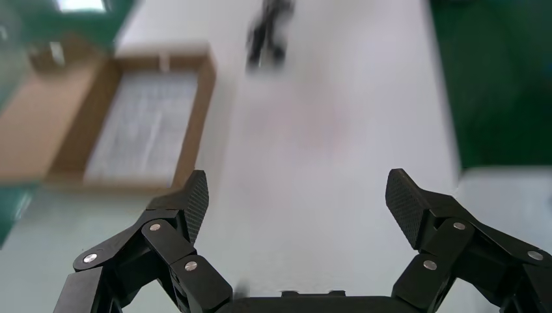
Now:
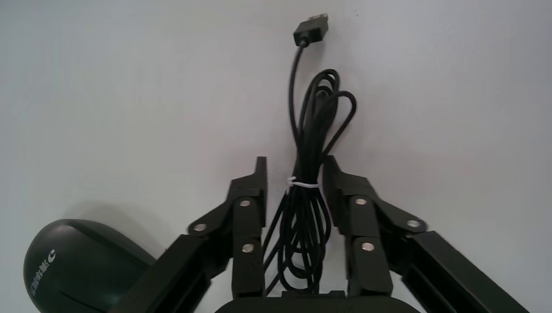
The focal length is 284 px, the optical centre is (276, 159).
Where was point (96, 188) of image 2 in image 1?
out of view
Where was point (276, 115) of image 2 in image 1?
out of view
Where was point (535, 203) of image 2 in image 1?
out of view
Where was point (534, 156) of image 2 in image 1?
out of view
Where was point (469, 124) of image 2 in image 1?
out of view
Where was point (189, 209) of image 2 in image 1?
out of view
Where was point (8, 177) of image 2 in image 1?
out of view
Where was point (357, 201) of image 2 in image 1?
on the gripper
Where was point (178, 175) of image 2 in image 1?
out of view
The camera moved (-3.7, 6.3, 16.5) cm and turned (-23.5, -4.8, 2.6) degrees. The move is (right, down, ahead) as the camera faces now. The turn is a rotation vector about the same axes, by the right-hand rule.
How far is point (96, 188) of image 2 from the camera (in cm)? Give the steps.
In image 1: out of view, so can't triangulate
Depth ≈ 21.5 cm
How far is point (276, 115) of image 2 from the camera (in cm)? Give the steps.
In image 1: out of view, so can't triangulate
Depth ≈ 18.5 cm
